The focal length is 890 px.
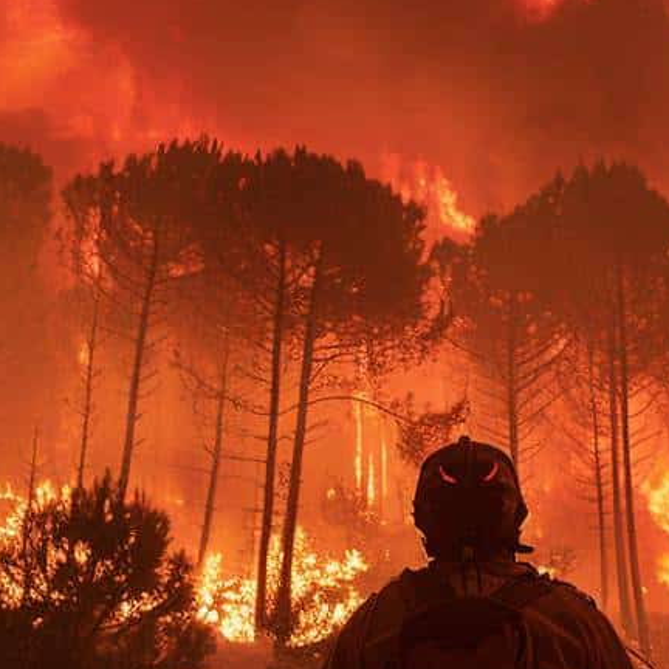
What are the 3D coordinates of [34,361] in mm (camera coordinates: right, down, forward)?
(-11346, 846, 37017)

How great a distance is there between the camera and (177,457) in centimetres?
4664

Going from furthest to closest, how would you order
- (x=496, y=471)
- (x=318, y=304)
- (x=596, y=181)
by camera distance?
(x=596, y=181), (x=318, y=304), (x=496, y=471)

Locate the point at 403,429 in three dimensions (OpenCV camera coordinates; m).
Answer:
(1.68, 2.14, 20.93)

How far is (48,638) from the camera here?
25.6 ft

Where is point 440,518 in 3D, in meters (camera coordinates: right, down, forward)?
(0.40, 0.66, 3.31)

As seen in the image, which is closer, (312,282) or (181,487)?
(312,282)

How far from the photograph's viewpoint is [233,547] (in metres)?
39.4

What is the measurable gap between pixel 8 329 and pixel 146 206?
13519 millimetres

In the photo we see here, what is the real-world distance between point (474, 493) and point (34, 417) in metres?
37.9

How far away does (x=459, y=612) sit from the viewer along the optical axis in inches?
110

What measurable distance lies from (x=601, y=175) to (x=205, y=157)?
1089cm

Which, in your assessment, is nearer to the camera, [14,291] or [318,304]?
[318,304]

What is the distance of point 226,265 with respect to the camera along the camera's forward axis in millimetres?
20610

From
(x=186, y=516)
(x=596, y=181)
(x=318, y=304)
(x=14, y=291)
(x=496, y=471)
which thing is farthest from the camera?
(x=186, y=516)

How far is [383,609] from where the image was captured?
325cm

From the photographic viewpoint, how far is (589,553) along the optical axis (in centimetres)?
3698

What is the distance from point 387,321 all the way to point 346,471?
3591 centimetres

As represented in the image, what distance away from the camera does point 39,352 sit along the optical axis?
3715 centimetres

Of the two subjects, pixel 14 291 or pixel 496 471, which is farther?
pixel 14 291

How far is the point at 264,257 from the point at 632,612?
13.4 metres

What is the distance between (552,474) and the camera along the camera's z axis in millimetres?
45046

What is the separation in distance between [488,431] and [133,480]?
2741cm
